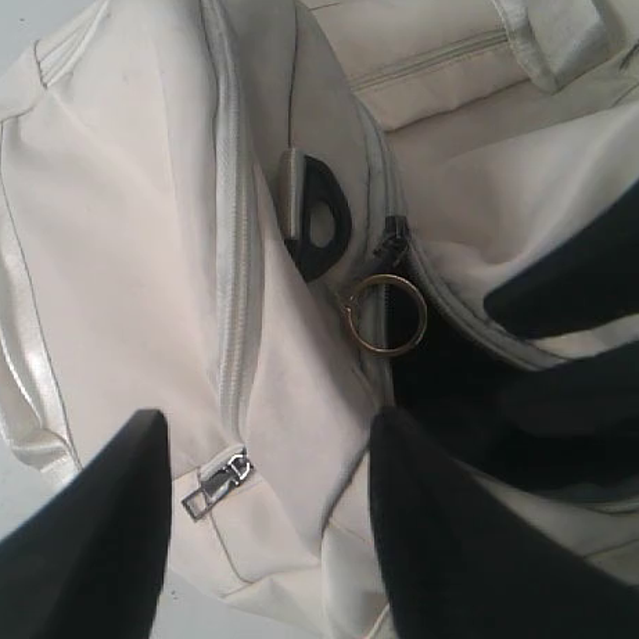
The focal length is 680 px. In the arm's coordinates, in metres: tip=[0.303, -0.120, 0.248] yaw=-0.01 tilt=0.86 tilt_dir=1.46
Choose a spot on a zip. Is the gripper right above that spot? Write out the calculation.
Zip: at (485, 42)
Spot straight below the gripper: (207, 563)
Offset right in the image ≈ 0.164 m
Offset up in the image ≈ 0.311 m
Image right, in the arm's axes = (cos(yaw), sin(yaw)) = (cos(-0.01), sin(-0.01)) = (1.000, -0.010)
Image up, in the arm's axes = (-sin(yaw), cos(yaw)) = (0.010, 1.000)
Move = offset right · image right + offset up · image up = 0.164 · (1.000, -0.010) + 0.311 · (0.010, 1.000) = (0.167, 0.309) m
Target = tip + move = (0.303, -0.120) + (0.167, 0.309) = (0.470, 0.189) m
Length of the move = √(0.167² + 0.309²) = 0.351 m
Lined up (within 0.02 m)? 0.351 ≥ 0.02, so no
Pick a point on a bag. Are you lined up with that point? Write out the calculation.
Bag: at (236, 194)
Spot straight below the gripper: (207, 563)
Offset right in the image ≈ -0.004 m
Offset up in the image ≈ 0.089 m
Image right, in the arm's axes = (cos(yaw), sin(yaw)) = (cos(-0.01), sin(-0.01)) = (1.000, -0.010)
Image up, in the arm's axes = (-sin(yaw), cos(yaw)) = (0.010, 1.000)
Move = offset right · image right + offset up · image up = -0.004 · (1.000, -0.010) + 0.089 · (0.010, 1.000) = (-0.003, 0.089) m
Target = tip + move = (0.303, -0.120) + (-0.003, 0.089) = (0.300, -0.031) m
Length of the move = √((-0.003)² + 0.089²) = 0.089 m
Lined up (within 0.02 m)? 0.089 ≥ 0.02, so no
